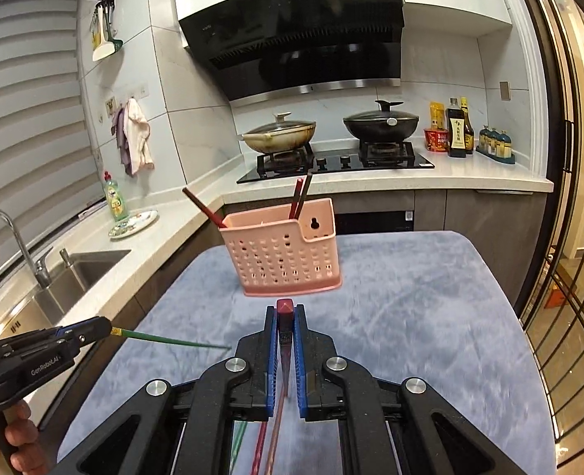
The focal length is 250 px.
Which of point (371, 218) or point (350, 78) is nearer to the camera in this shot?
point (371, 218)

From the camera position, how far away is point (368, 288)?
42.1 cm

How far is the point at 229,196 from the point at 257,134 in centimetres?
27.1

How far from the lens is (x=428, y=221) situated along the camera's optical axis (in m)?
0.80

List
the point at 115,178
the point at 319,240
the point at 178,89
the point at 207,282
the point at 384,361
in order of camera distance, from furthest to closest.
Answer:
the point at 115,178 → the point at 178,89 → the point at 207,282 → the point at 319,240 → the point at 384,361

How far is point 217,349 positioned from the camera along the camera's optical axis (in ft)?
1.18

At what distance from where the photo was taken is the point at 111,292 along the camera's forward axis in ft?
1.42

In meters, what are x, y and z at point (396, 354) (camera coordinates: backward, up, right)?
(-0.292, -0.152, 0.139)

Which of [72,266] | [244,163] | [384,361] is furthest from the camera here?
[244,163]

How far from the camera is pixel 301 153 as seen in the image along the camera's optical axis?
1.04 meters

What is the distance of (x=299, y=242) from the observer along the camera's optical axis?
39.7cm

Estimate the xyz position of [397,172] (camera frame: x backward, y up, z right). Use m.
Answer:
(-0.797, 0.222, 0.358)

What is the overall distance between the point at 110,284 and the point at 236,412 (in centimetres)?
56.1

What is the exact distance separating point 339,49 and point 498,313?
115.3cm

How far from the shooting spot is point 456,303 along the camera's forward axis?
33.8cm

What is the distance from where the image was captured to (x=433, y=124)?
1078 millimetres

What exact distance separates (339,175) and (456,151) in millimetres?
591

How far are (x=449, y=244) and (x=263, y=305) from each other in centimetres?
40.8

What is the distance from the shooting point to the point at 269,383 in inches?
2.82

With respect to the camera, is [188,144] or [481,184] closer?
[481,184]

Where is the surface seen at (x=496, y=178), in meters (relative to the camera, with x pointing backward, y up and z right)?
(-0.656, 0.213, 0.701)

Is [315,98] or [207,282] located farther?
[315,98]

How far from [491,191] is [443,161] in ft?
0.83
